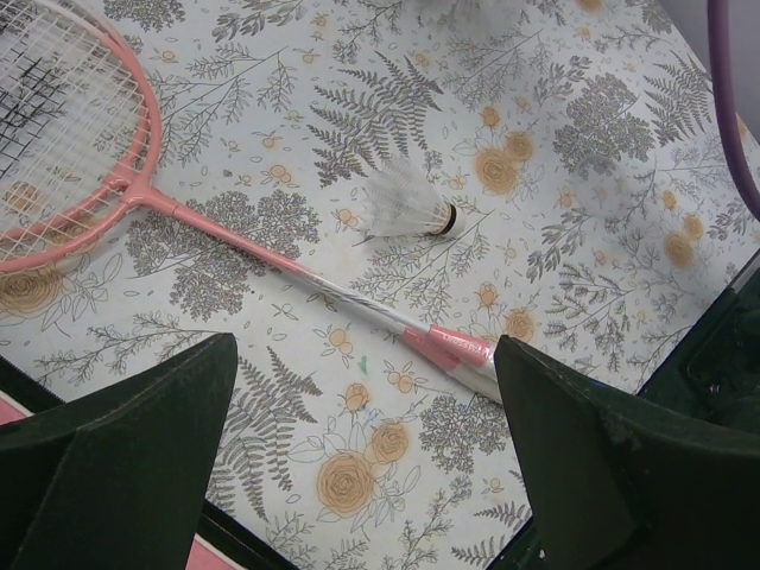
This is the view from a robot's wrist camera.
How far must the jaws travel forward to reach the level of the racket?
208 mm
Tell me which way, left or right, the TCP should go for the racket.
left
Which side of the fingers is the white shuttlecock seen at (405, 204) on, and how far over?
right: 26 mm
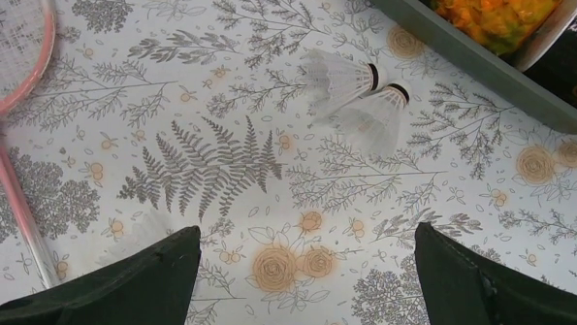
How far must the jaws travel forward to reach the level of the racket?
298 mm
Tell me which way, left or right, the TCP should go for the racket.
left
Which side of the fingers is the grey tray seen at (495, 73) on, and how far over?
right: 167 mm
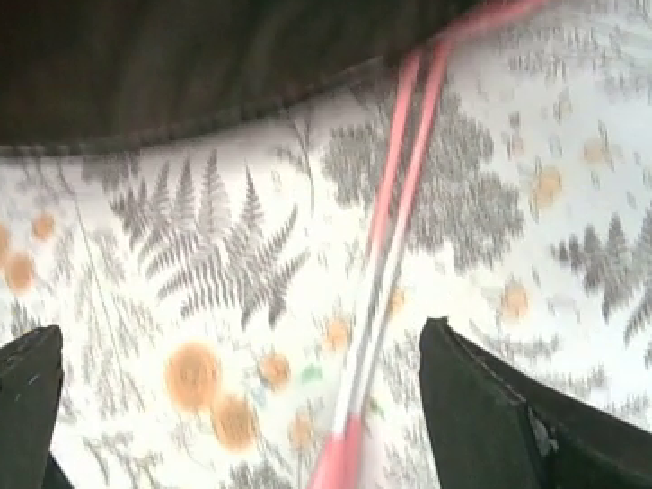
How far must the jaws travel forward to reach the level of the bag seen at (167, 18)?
283 mm
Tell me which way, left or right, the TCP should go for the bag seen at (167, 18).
left
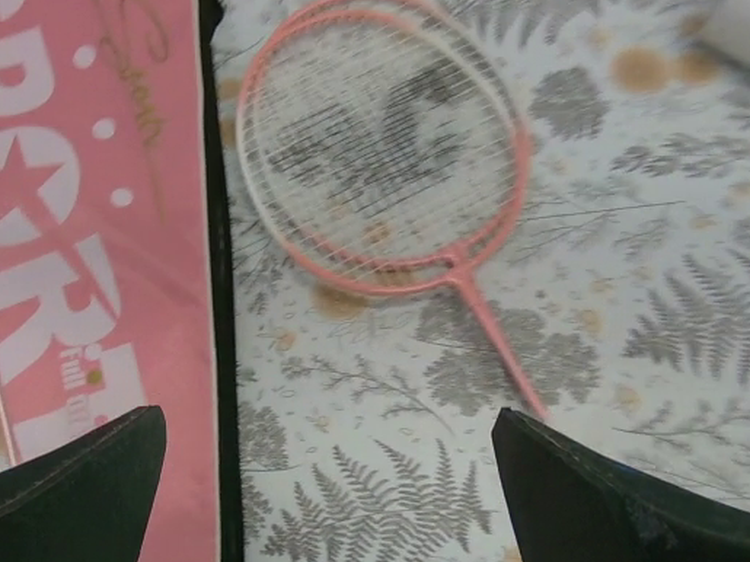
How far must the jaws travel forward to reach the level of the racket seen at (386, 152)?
313 mm
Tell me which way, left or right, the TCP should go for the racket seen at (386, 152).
right
